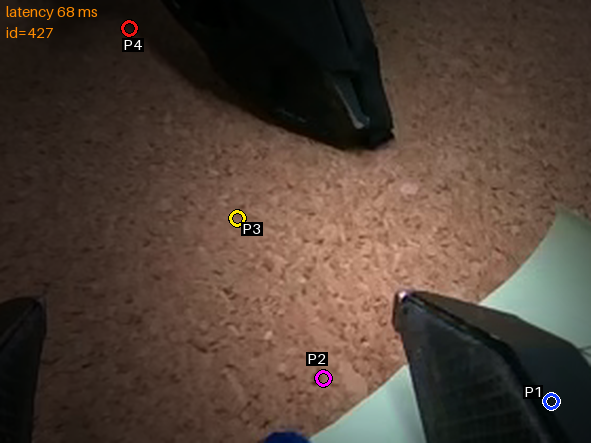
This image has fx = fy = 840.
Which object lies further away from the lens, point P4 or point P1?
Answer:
Point P4
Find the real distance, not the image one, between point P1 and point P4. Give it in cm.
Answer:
Around 14.8 centimeters
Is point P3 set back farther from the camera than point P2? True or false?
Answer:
True
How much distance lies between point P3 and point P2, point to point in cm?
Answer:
Around 3.7 centimeters
